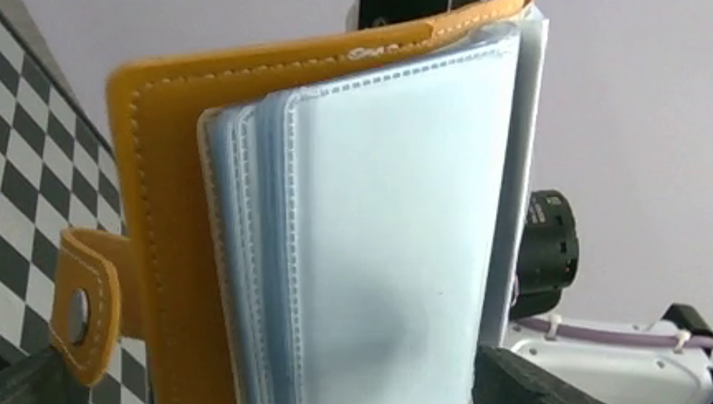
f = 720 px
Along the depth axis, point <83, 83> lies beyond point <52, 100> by 12.9 cm.
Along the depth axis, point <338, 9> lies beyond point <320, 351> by 59.4 cm.
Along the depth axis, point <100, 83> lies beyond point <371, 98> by 60.6 cm.
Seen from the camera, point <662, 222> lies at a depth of 82.0 cm.
